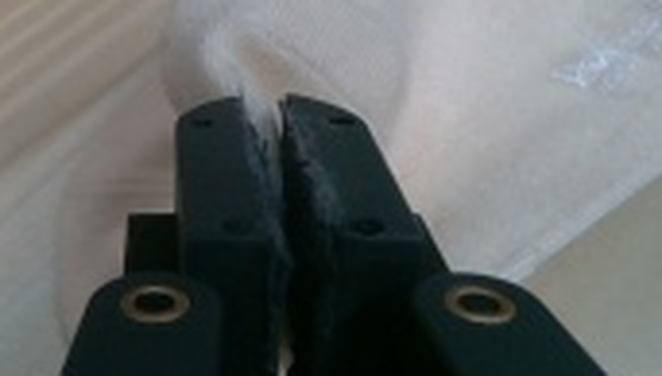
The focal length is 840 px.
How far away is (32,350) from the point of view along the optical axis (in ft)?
0.500

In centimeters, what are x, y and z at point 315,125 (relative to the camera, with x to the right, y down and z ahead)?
(-0.2, -0.7, 9.7)

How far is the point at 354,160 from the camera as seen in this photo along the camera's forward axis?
0.090 m

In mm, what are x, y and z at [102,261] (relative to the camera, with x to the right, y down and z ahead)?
(-45, 15, 162)

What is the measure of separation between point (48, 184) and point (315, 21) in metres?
0.082

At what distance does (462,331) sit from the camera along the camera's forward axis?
0.072 m

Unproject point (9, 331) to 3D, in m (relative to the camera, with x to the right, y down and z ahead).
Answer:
(-0.060, 0.027, 0.153)

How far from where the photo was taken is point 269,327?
0.267 ft

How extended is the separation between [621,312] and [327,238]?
11.9 centimetres

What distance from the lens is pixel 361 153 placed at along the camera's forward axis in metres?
0.092

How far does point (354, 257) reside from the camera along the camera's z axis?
0.079 metres

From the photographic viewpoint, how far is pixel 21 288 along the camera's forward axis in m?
0.157

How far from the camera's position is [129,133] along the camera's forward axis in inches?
7.04

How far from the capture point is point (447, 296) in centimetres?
7.6
